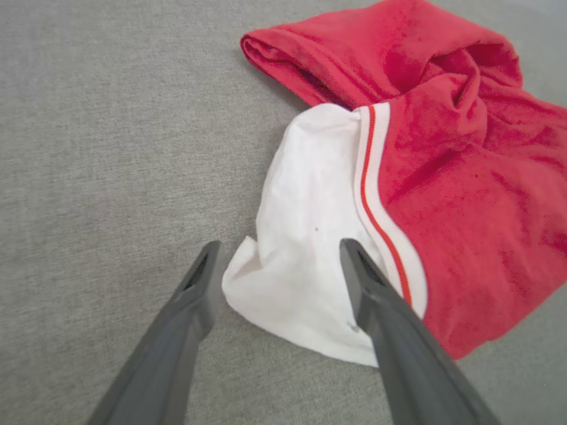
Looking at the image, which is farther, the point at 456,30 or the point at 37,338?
the point at 456,30

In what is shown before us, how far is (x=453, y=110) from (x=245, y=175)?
118 mm

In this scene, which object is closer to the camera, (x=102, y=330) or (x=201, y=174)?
(x=102, y=330)

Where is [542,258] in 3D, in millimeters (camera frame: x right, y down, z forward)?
(144, 26, 156)

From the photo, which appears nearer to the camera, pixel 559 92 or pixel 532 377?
pixel 532 377

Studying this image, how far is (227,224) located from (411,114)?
0.12m

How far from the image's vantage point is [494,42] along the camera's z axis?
0.17 meters

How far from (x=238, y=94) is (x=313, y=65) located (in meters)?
0.05

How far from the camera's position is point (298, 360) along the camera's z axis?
14.3cm

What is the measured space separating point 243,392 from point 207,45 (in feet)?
0.72

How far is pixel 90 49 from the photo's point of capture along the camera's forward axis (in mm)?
183

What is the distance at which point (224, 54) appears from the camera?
0.20 meters

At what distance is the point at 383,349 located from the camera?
70mm

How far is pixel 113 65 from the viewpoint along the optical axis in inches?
7.11

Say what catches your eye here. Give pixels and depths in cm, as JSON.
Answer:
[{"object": "garment", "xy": [439, 177], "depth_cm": 16.2}]

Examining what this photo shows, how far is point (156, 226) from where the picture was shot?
0.14 meters

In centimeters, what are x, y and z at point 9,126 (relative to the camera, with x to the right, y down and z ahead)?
(-14.9, -4.7, 15.0)

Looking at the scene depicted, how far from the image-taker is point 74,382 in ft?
0.39
